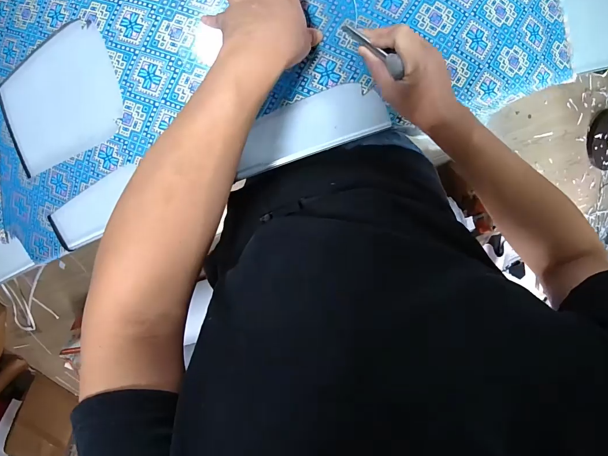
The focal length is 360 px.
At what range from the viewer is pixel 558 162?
55.69 inches

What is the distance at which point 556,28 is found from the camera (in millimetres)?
365

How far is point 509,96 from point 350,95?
0.782ft

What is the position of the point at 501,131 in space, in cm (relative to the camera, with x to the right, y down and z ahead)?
(84.2, -40.7, 131.3)

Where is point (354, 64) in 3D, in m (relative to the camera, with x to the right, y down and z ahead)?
(0.058, -0.197, 0.393)

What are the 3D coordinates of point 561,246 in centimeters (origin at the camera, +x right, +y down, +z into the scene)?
(27.8, 2.4, 31.2)

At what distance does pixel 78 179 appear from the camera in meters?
0.432

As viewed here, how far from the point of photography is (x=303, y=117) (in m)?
0.419

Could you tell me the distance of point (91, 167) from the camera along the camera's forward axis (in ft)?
1.391

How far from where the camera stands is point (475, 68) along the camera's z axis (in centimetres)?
39.5

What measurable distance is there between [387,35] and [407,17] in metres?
0.097

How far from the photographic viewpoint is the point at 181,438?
0.173m

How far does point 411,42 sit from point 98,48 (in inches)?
14.81

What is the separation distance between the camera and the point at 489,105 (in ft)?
1.416

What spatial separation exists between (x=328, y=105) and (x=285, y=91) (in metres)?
0.056

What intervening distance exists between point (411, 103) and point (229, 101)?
0.201 metres

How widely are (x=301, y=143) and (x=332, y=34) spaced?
5.50 inches

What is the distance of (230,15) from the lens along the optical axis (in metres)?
0.287
